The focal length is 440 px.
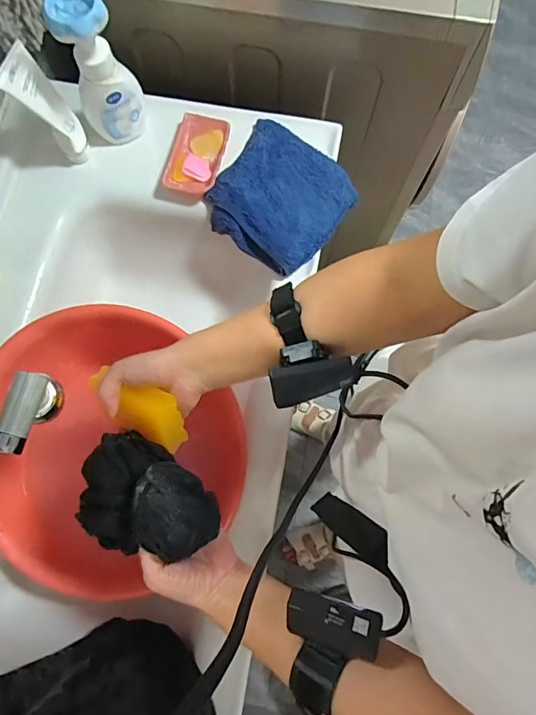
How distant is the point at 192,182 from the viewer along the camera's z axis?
0.659m

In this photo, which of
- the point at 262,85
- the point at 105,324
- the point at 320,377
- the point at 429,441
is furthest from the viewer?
the point at 262,85

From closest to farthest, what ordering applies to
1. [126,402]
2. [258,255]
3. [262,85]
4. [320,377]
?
1. [320,377]
2. [126,402]
3. [258,255]
4. [262,85]

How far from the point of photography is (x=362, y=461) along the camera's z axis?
0.450 metres

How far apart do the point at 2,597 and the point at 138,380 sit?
1.371 feet

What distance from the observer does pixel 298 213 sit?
2.075 feet

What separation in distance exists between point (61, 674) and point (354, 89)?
92.0 centimetres

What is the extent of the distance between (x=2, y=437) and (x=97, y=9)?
0.480 meters

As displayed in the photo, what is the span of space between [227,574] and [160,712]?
0.228 metres

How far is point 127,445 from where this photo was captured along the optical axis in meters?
0.427

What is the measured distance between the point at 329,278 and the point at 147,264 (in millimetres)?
428

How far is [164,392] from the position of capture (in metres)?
0.452

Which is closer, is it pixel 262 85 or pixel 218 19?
pixel 218 19

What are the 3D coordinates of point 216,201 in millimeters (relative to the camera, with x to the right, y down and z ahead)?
(-76, -222, 640)

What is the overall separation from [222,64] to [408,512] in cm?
71.5

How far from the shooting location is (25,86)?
0.553m

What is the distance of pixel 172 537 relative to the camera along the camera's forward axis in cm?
35.9

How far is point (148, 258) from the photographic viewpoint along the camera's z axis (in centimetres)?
71.8

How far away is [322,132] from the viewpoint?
69.3 cm

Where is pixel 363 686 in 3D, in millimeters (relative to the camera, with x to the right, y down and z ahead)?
(70, 245, 321)

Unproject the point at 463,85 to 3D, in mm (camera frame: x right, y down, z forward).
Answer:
(284, -398, 676)

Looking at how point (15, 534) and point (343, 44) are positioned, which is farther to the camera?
point (343, 44)

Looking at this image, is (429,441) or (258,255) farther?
(258,255)
